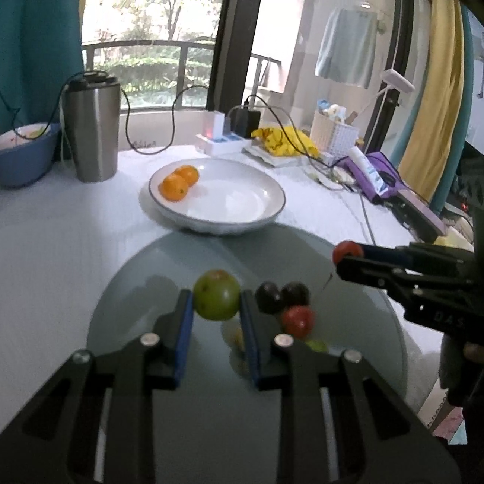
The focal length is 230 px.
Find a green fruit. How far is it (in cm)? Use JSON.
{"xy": [216, 300], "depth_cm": 11.2}
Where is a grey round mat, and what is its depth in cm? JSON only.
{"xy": [142, 298], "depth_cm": 18.6}
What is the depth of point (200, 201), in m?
0.30
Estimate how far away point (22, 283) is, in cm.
16.5
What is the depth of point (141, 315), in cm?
17.5
